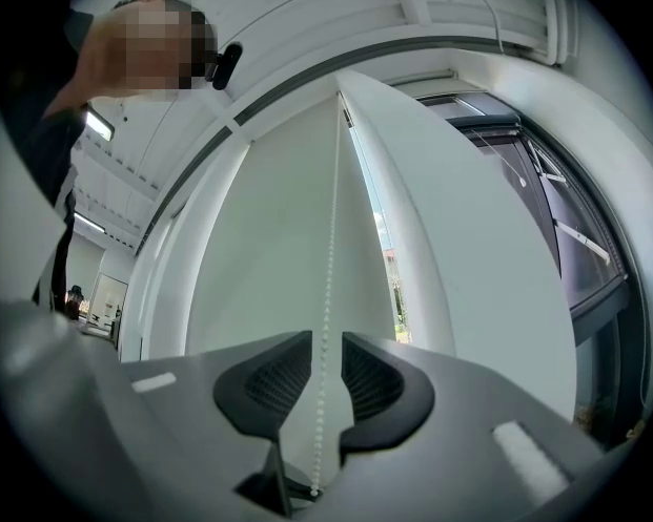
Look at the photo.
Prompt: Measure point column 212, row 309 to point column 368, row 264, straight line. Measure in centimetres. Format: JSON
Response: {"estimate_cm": 48.5}

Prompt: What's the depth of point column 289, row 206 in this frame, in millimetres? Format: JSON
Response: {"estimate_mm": 432}

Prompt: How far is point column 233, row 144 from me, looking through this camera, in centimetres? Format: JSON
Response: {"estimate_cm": 87.8}

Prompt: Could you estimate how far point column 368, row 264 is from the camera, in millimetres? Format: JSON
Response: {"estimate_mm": 266}

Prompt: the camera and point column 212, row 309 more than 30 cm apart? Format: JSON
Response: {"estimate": true}

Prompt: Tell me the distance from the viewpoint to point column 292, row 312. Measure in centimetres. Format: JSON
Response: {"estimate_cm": 29.8}

